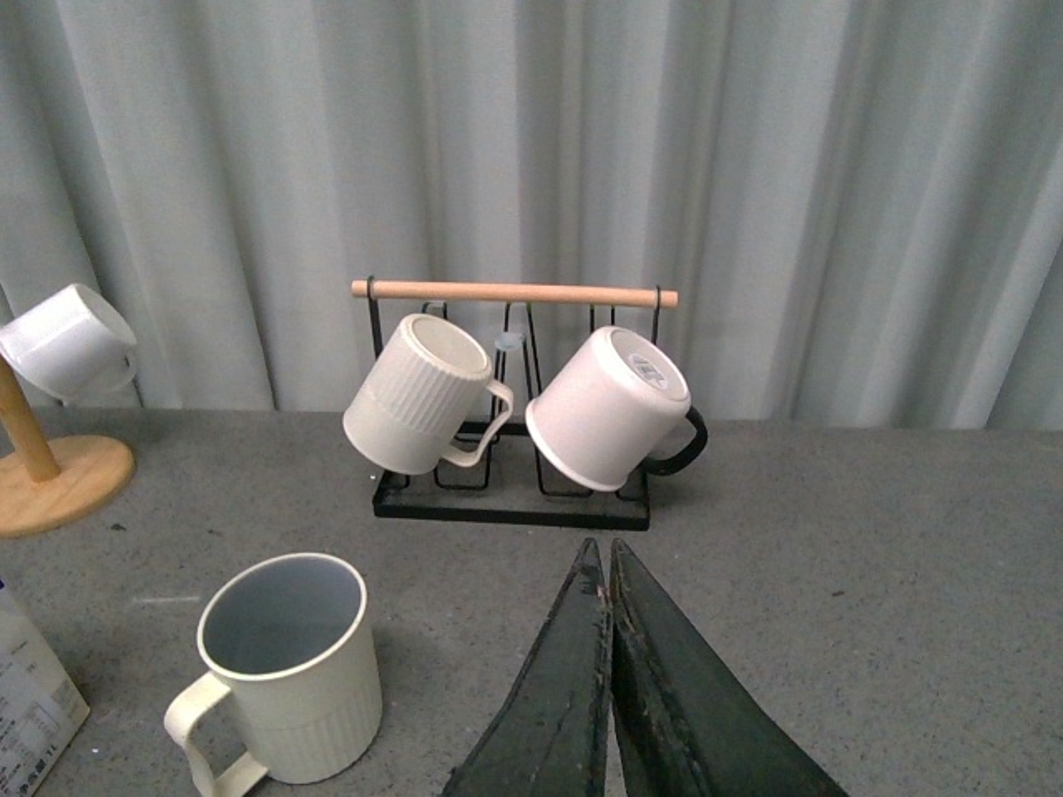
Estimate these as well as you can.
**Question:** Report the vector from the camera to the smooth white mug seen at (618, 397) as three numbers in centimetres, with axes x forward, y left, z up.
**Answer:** (43.7, -5.7, 0.6)

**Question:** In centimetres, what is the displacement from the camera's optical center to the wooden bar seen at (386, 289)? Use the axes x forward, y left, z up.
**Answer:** (51.0, 11.3, 9.0)

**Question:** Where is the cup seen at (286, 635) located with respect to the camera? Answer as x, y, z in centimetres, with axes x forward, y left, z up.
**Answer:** (38.2, 14.3, -13.3)

